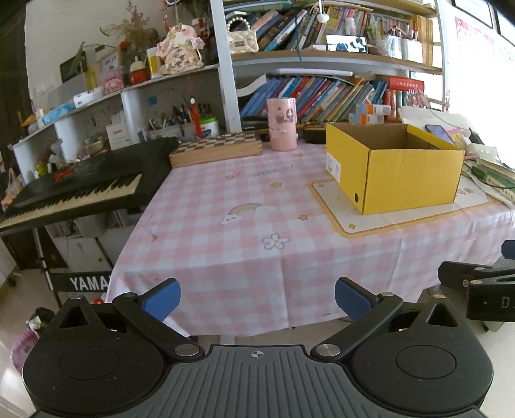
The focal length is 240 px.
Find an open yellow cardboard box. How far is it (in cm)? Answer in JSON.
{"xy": [396, 170], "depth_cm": 34.3}
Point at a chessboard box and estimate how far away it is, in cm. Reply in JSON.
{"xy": [216, 148], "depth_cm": 68.5}
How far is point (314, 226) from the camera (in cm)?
38.3
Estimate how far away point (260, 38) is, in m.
0.682
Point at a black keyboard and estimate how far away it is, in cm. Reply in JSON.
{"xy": [80, 183], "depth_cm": 66.8}
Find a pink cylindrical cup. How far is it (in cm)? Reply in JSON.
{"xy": [282, 123], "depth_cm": 67.1}
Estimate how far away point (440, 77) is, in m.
0.724
